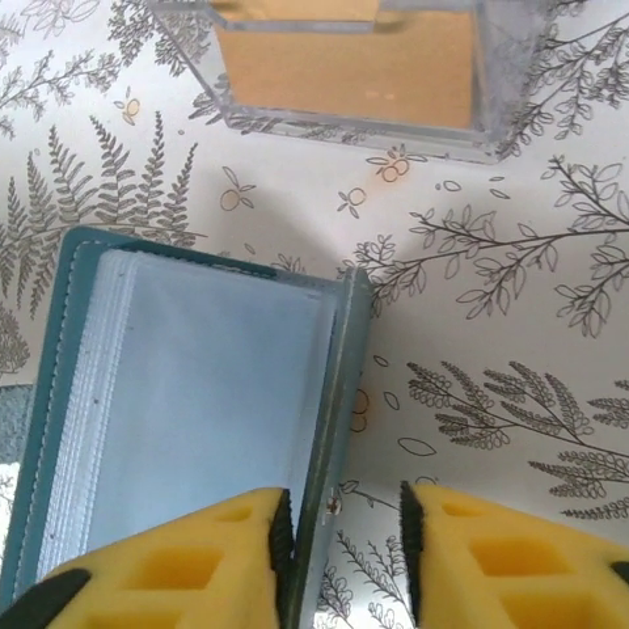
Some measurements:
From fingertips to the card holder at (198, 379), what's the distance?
~54 mm

